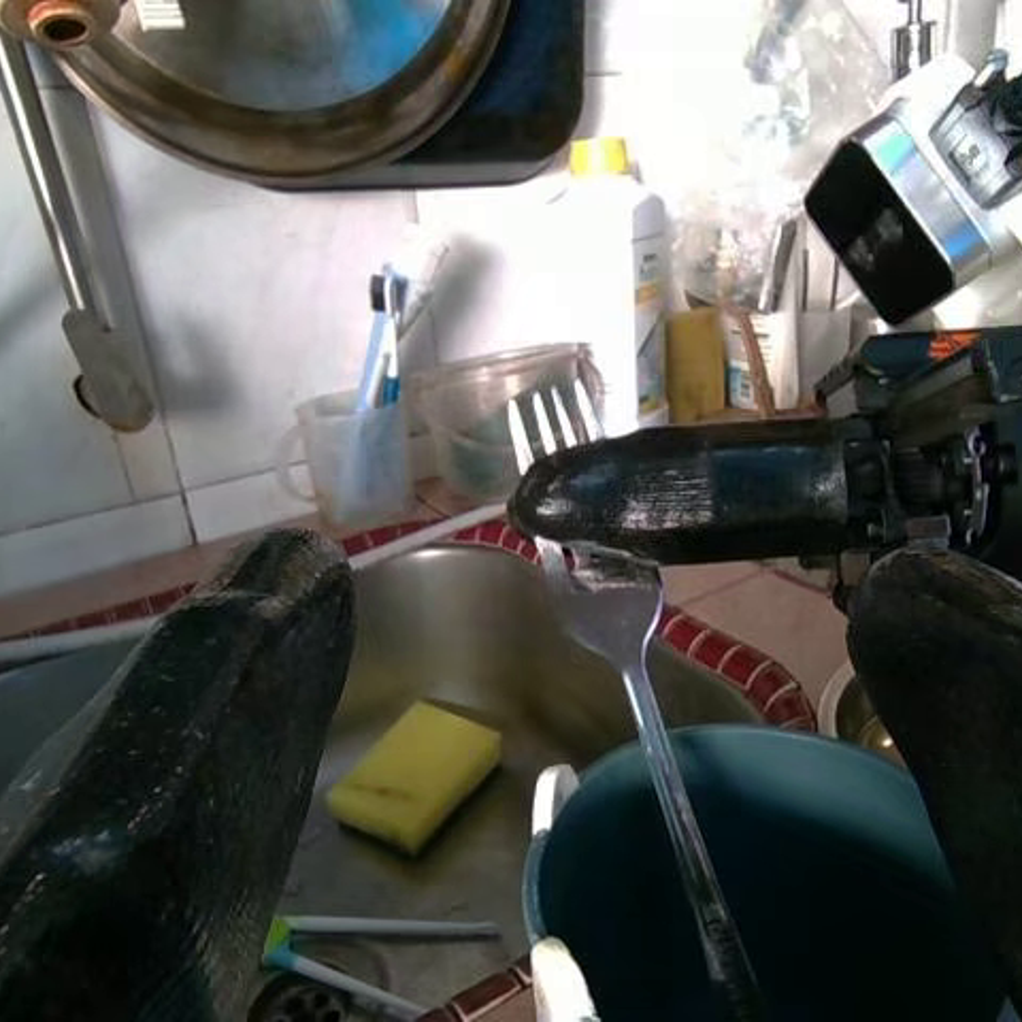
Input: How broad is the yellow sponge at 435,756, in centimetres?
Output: 9.3 centimetres
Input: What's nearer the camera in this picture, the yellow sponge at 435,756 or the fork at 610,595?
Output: the fork
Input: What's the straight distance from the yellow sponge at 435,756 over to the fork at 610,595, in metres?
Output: 0.383 metres
